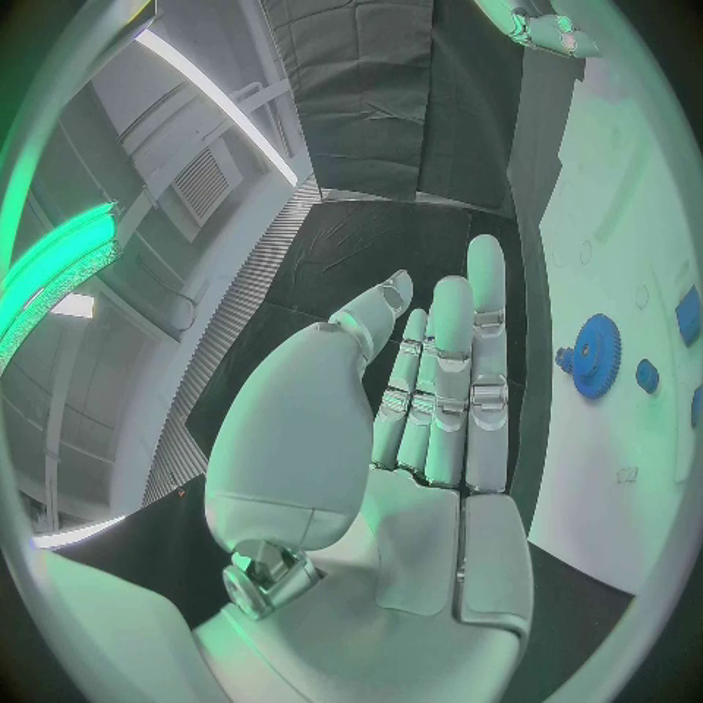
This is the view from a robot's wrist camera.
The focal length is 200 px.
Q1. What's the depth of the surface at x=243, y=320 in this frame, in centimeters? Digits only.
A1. 117.8

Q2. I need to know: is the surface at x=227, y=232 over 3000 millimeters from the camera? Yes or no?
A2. no

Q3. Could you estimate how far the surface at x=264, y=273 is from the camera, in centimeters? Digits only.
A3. 133.2

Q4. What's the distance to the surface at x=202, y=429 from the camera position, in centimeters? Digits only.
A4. 85.9

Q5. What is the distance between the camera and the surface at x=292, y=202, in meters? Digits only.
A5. 1.735

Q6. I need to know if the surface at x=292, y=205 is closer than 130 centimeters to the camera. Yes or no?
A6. no

